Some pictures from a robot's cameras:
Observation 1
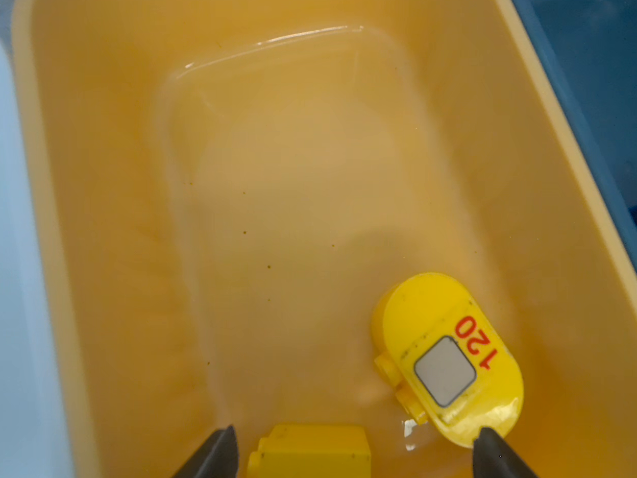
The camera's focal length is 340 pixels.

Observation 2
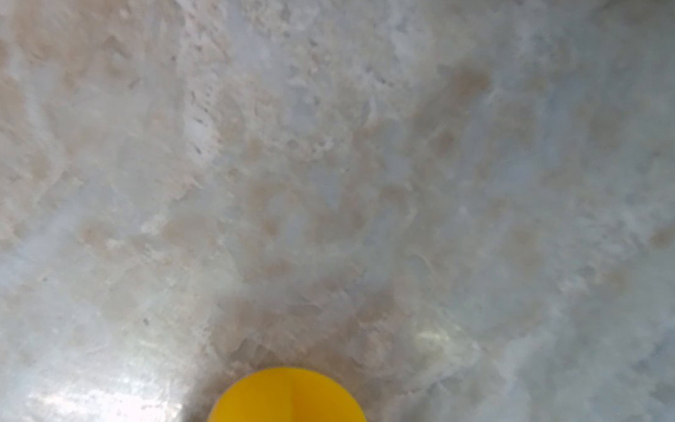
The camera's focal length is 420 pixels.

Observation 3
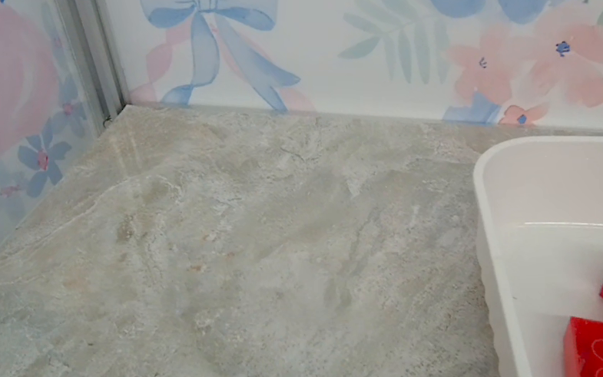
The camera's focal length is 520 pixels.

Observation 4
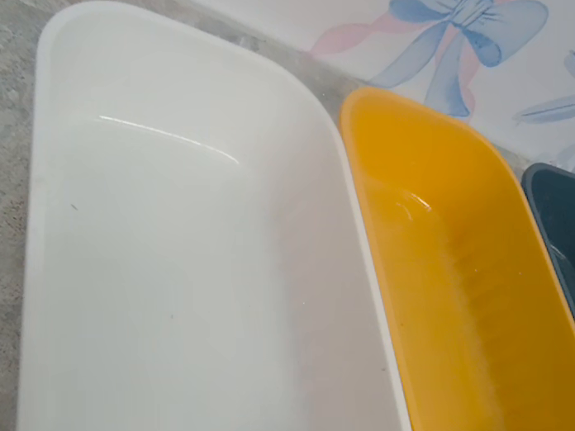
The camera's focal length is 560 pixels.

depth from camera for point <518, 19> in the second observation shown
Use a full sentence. The estimated depth of point <518, 19> in the second observation shown from the camera is 8.9cm.
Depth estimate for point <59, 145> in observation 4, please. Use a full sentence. The camera's distance to point <59, 145> in observation 4 comes out to 28.3cm.
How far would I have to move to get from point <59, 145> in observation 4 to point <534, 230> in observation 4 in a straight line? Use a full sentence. The distance from point <59, 145> in observation 4 to point <534, 230> in observation 4 is 30.7cm.
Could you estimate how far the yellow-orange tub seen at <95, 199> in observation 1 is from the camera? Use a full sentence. Looking through the camera, the yellow-orange tub seen at <95, 199> in observation 1 is about 12.3cm away.
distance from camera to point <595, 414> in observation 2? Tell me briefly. From the lens, point <595, 414> in observation 2 is about 9.8cm away.
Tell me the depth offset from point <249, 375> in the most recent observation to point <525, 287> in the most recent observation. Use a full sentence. The offset in depth of point <525, 287> in the most recent observation relative to point <249, 375> in the most recent observation is 11.1cm.
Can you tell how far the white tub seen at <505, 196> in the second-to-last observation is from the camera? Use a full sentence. The white tub seen at <505, 196> in the second-to-last observation lies at roughly 35.1cm from the camera.
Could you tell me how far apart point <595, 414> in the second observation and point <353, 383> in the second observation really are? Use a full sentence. Between point <595, 414> in the second observation and point <353, 383> in the second observation, the distance is 5.3cm.
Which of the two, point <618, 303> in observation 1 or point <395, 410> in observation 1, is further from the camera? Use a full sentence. Out of point <618, 303> in observation 1 and point <395, 410> in observation 1, the one further from the camera is point <395, 410> in observation 1.
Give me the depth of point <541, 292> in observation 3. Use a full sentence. In camera coordinates, point <541, 292> in observation 3 has a depth of 31.9cm.
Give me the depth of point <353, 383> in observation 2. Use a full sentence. In camera coordinates, point <353, 383> in observation 2 has a depth of 9.3cm.
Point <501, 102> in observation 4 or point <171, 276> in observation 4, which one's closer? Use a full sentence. Between point <171, 276> in observation 4 and point <501, 102> in observation 4, the one closer to the camera is point <171, 276> in observation 4.
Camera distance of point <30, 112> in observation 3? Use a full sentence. From where the picture was taken, point <30, 112> in observation 3 is about 48.4cm away.
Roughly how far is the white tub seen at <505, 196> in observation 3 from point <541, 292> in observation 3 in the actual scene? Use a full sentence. The 3D distance between the white tub seen at <505, 196> in observation 3 and point <541, 292> in observation 3 comes to 6.5cm.
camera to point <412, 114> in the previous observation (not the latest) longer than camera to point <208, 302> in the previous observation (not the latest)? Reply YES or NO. YES.
